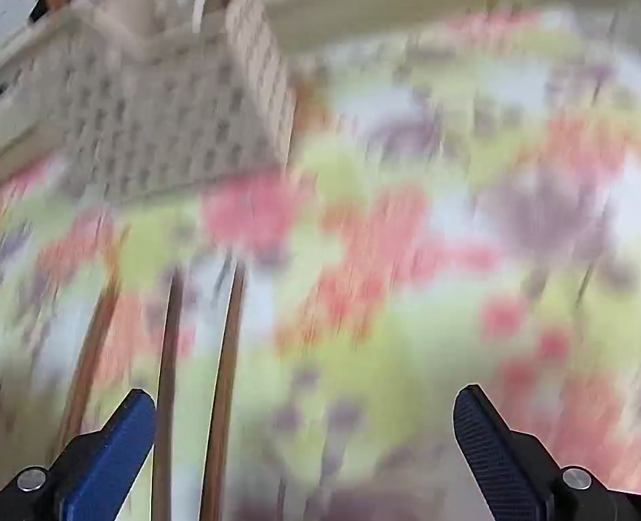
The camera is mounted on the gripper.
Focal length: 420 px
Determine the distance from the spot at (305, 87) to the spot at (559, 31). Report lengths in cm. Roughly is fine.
24cm.
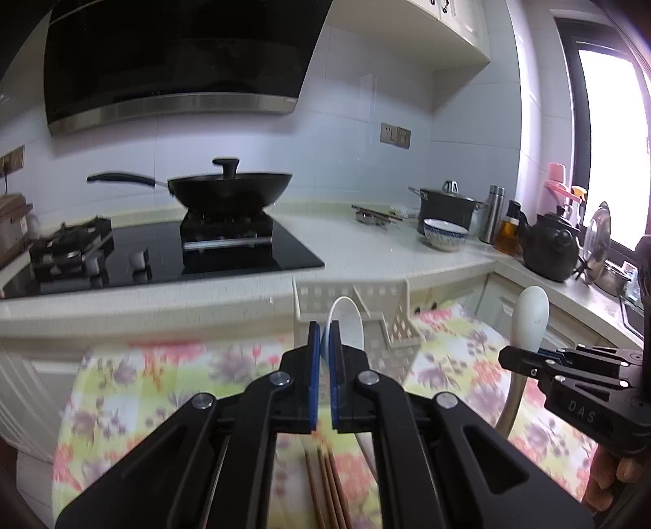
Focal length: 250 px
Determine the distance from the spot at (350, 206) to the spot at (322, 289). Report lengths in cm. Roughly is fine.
80cm.
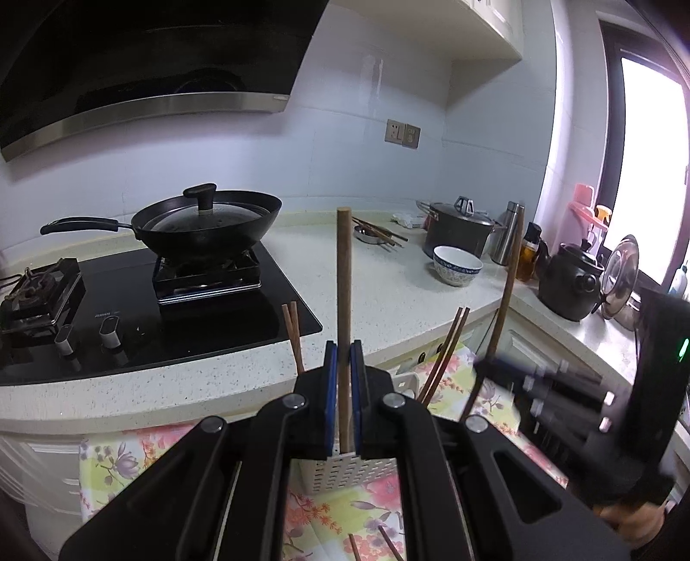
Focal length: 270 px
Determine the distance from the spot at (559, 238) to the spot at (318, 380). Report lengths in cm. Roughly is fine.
102cm.
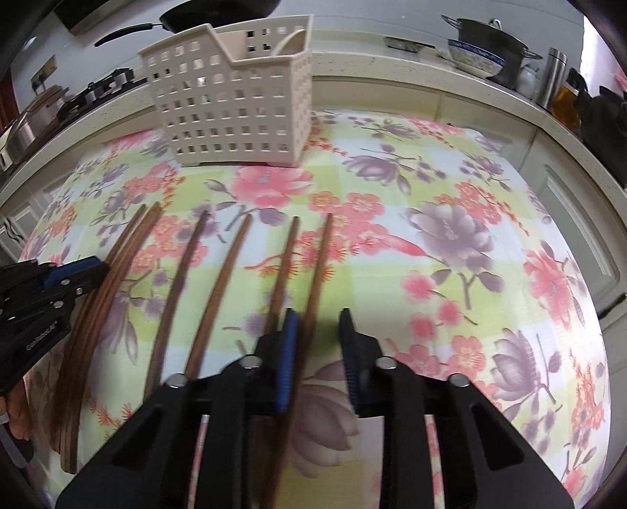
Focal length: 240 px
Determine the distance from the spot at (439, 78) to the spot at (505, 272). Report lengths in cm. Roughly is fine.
32cm.
